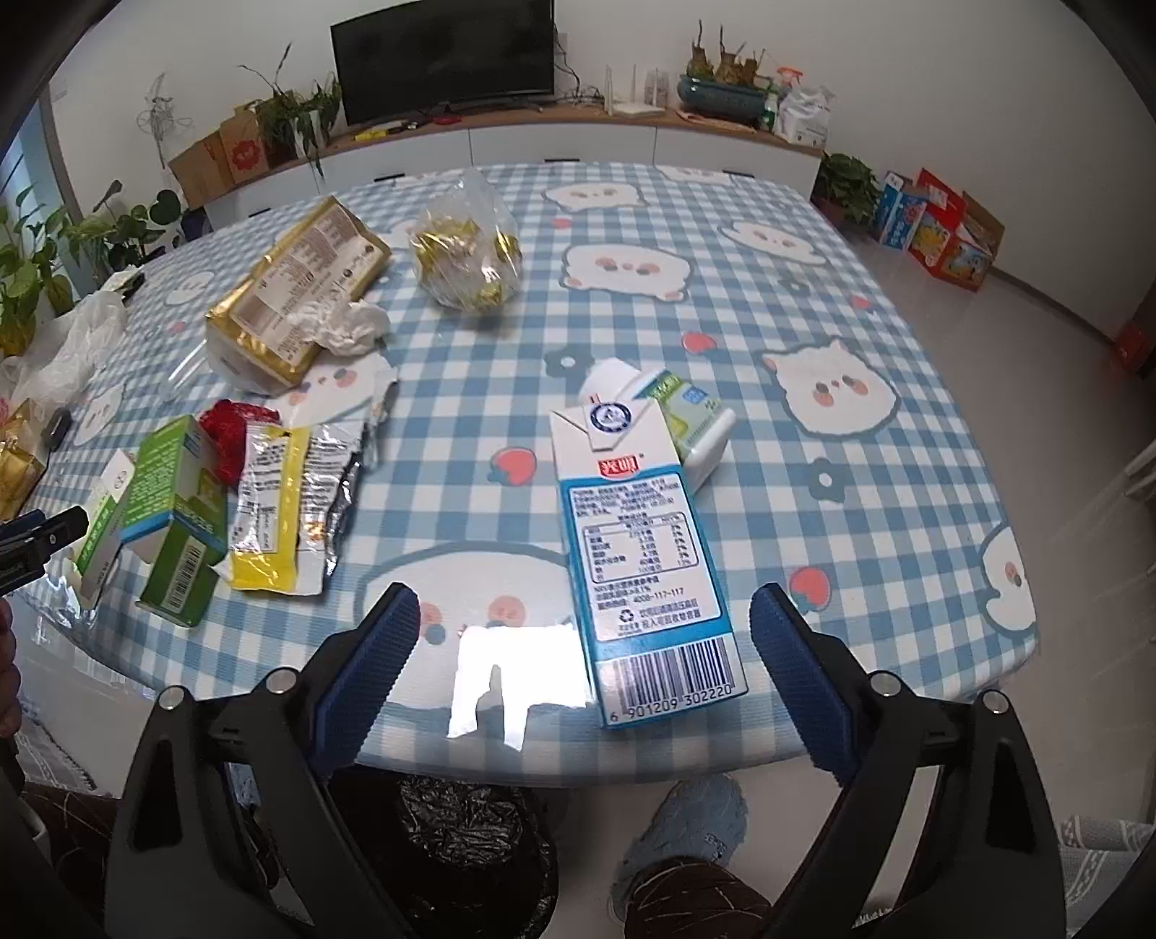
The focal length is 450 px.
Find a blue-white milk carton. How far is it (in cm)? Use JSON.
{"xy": [640, 550], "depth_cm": 13.0}
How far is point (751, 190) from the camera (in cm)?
44.9
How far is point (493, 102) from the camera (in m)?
1.09
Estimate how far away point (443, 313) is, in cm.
28.8
